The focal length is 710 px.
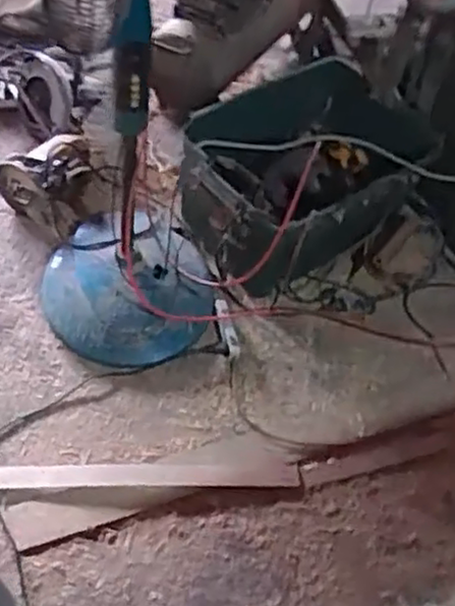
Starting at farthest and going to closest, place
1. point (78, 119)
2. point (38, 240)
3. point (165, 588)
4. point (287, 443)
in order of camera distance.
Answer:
point (78, 119)
point (38, 240)
point (287, 443)
point (165, 588)

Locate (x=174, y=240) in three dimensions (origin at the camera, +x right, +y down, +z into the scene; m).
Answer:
(-0.132, -0.151, 1.706)

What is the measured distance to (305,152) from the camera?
158.0cm

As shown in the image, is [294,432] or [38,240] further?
[38,240]

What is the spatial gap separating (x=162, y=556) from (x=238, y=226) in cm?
67.2

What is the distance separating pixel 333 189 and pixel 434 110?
317 mm

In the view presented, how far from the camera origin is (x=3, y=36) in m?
1.973

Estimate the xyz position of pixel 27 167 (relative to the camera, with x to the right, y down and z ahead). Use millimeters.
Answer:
(-475, -323, 1630)

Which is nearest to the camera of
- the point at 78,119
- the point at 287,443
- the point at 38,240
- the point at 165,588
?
the point at 165,588

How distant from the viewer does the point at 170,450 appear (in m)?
1.442

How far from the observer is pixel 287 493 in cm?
142.3

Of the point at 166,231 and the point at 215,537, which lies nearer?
the point at 215,537

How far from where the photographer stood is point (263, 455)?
1460mm

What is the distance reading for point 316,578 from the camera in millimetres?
1353

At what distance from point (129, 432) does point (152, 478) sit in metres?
0.117

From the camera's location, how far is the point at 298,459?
1.464 meters

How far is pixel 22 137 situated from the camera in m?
1.800

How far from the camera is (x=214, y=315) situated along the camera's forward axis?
1571 millimetres

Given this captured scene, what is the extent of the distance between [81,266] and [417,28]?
2.964 ft

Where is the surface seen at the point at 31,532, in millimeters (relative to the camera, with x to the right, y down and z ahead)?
(-372, 433, 1307)

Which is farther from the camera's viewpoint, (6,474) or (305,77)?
(305,77)

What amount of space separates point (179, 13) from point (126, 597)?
1335mm

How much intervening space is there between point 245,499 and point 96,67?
1.307m
